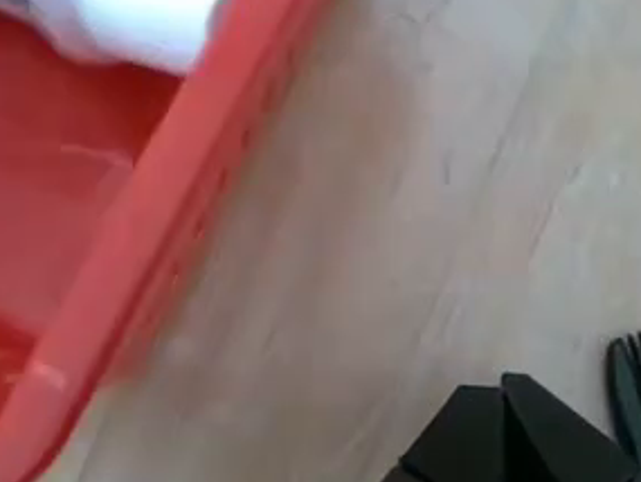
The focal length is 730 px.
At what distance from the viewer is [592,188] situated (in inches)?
3.90

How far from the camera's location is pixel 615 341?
3.68 inches

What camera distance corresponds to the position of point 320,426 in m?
0.101

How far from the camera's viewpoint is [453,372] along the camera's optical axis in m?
0.100

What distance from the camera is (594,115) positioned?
3.99 inches

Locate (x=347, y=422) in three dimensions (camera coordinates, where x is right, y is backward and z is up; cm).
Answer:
(0.4, -10.1, -2.5)

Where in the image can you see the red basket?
[39, 347]

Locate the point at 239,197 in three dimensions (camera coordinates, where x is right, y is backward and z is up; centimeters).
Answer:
(-1.1, -10.4, 0.6)

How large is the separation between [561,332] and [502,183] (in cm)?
2.2

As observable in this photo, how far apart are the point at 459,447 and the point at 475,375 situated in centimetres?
2.2

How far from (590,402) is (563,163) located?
1.31 inches

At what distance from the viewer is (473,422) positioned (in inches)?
3.34

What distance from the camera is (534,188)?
0.326 feet

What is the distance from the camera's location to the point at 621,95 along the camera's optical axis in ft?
0.335
